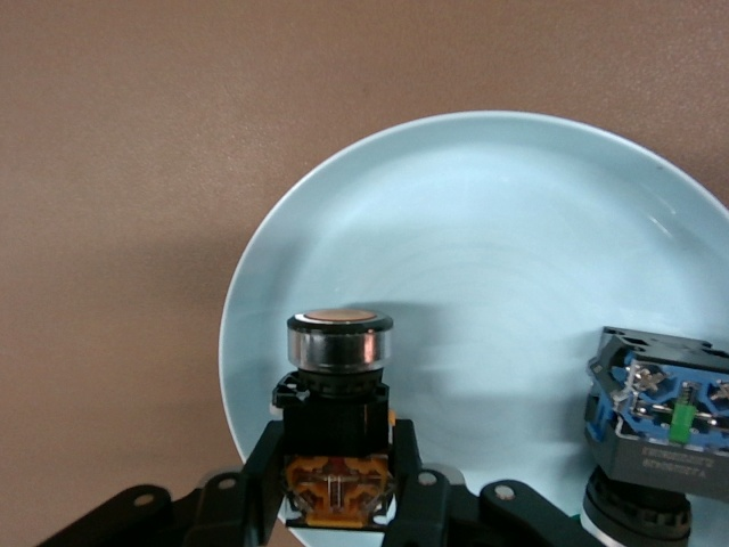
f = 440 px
Depth-wise, of the surface at x=41, y=391 and the blue-and-green switch at x=661, y=429, the nearer is the blue-and-green switch at x=661, y=429.
Depth-wise, of the surface at x=247, y=492 and the orange switch at x=336, y=435, the nearer is the surface at x=247, y=492.
The surface at x=248, y=237 is at a depth of 18 cm.
The z-distance from the camera to the surface at x=302, y=52 is 16 cm.
The surface at x=342, y=108 is at a depth of 16 cm.
The vector from the orange switch at x=336, y=435 to the blue-and-green switch at x=661, y=429 has a length of 9 cm.
The surface at x=248, y=237 and the surface at x=253, y=34 sit about 7 cm from each other.
The surface at x=253, y=34 is at a depth of 16 cm.
